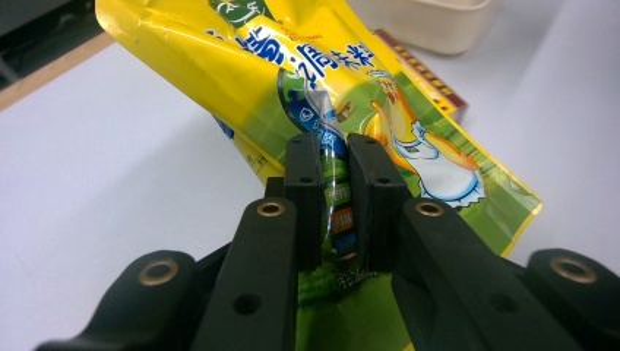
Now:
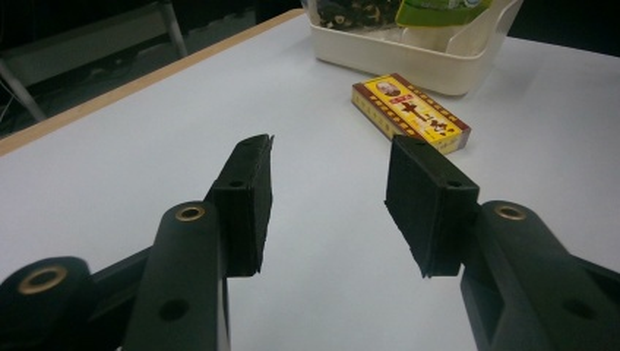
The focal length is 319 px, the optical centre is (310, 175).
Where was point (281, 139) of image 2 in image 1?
hidden
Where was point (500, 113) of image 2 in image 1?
[506, 75]
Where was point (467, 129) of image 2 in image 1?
[463, 106]
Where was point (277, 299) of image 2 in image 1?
hidden
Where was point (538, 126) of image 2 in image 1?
[550, 91]
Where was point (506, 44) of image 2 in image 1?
out of view
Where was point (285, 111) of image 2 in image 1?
hidden
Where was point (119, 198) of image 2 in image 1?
[61, 207]
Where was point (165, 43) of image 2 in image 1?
out of view
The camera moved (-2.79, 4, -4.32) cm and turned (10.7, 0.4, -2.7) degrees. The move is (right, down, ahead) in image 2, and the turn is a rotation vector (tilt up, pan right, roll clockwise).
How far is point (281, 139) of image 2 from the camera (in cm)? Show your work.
Match in image 1: hidden, so can't triangulate
Depth by eye ≈ 32.6 cm
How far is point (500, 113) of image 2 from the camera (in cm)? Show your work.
Match in image 1: (506, 75)
Lens distortion: small
With the camera's turn undone = (506, 75) rotated by (-10.7, -0.4, 2.7) degrees = (499, 147)
Parallax in y = 147 − 113 = 34 px
Pixels from centre = 147 − 175 = -28 px
Depth = (focal length × move down − pixels from centre × move ahead) ÷ parallax = (319 × 4 − (-28) × (-4.32)) ÷ 34 = (1276 − 120.96) ÷ 34 = 1155.04 ÷ 34 = 34.0 cm
